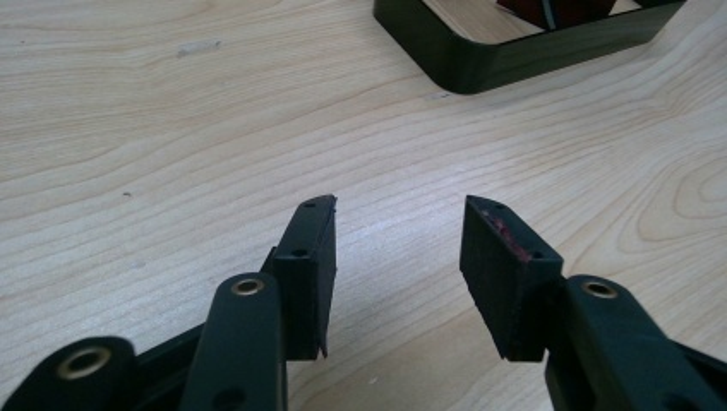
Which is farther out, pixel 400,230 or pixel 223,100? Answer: pixel 223,100
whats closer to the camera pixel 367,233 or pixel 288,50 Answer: pixel 367,233
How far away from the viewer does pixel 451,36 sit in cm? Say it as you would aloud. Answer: eighteen centimetres
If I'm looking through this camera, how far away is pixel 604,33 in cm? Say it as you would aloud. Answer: twenty-two centimetres
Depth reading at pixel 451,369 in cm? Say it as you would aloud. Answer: twelve centimetres
